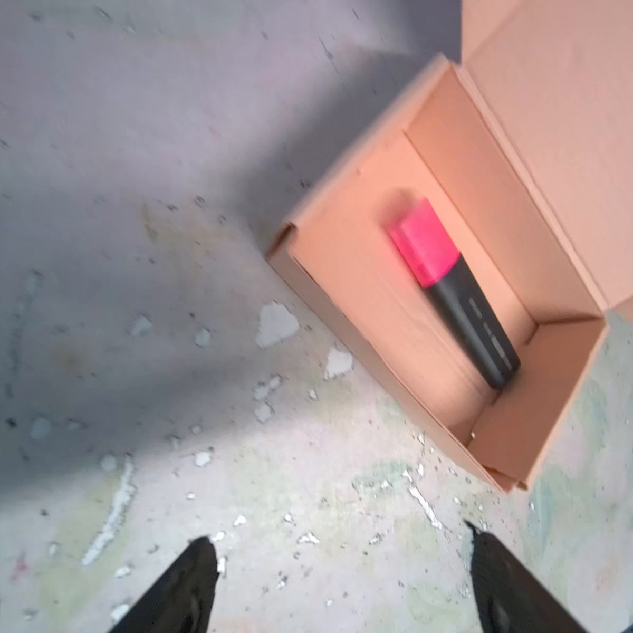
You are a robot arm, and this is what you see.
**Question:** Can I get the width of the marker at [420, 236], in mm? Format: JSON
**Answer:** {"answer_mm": 25}

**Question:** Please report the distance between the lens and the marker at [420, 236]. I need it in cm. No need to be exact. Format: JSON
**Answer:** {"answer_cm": 17}

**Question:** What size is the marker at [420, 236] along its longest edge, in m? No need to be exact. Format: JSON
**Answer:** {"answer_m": 0.11}

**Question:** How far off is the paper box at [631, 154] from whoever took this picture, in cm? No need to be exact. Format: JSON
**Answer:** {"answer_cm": 14}

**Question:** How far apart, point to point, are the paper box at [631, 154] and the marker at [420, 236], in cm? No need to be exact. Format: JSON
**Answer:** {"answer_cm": 9}

